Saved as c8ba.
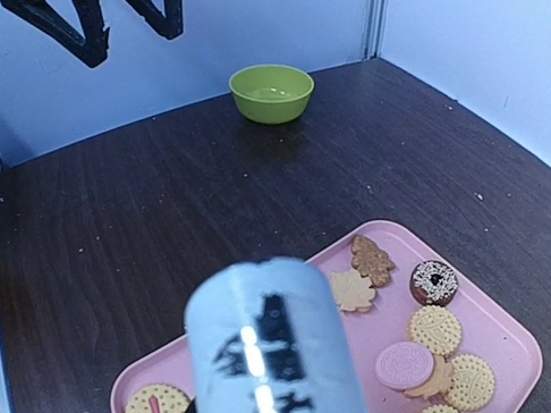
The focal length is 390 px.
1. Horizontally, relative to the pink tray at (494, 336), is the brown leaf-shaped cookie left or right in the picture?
Left.
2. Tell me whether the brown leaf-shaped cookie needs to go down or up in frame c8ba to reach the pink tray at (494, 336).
Down.
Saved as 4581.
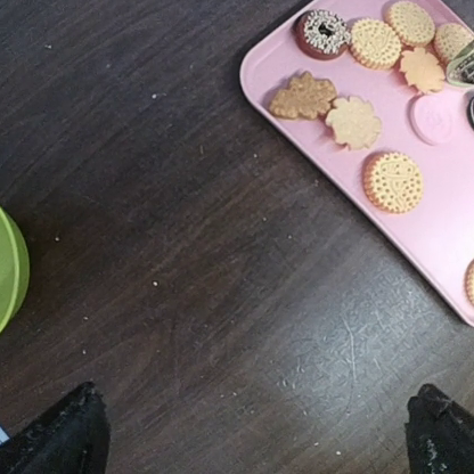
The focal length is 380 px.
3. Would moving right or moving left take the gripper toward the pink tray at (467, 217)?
Right.
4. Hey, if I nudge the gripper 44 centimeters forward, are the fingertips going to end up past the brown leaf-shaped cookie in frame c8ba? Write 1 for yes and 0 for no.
1
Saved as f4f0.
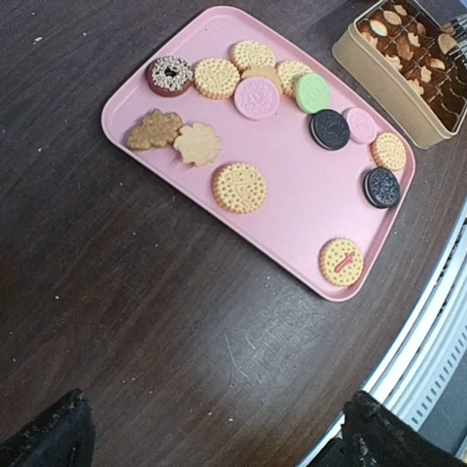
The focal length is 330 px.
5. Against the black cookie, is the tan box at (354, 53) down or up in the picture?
Up.
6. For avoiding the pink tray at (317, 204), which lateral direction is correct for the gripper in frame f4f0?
Left.
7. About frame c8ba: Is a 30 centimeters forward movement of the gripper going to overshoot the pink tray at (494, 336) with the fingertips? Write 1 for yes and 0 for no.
1
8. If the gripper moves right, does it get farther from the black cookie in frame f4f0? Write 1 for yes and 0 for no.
0
